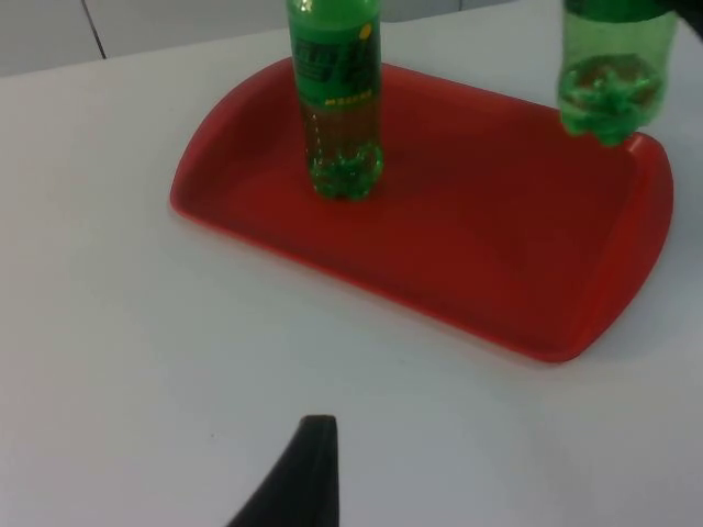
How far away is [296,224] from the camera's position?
1.770 ft

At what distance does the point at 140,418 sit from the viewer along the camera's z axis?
1.433 feet

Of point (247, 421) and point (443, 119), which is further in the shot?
point (443, 119)

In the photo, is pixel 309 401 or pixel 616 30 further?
pixel 309 401

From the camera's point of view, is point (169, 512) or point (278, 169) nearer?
point (169, 512)

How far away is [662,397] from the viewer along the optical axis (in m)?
0.43

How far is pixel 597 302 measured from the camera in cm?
47.1

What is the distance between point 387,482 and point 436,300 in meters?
0.14

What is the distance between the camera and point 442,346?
0.46m

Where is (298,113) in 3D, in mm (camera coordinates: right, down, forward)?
(-54, -152, 632)

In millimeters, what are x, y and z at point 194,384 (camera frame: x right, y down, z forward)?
(-108, 73, 452)

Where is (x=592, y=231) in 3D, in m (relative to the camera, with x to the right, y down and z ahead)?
(0.184, -0.035, 0.525)

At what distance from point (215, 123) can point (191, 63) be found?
14.8 cm

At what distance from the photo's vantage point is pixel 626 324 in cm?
47.1

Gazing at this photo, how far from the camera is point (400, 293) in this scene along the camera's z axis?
0.49 m

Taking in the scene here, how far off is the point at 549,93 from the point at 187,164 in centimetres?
34.2

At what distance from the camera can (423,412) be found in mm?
433

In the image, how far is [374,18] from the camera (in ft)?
1.46

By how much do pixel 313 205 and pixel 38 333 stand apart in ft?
0.74

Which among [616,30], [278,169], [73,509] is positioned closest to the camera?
[616,30]

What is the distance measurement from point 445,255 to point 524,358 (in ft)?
0.34

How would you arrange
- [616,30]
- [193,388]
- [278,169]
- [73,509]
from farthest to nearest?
[278,169] → [193,388] → [73,509] → [616,30]

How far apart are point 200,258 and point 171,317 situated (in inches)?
2.27
